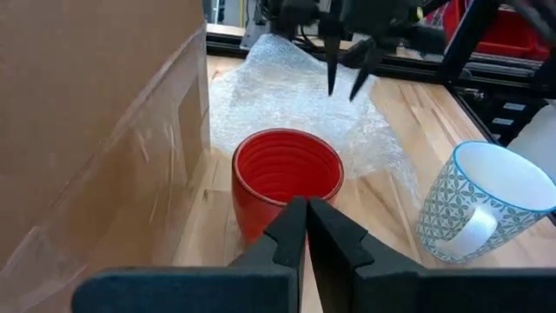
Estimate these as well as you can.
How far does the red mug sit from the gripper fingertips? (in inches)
6.2

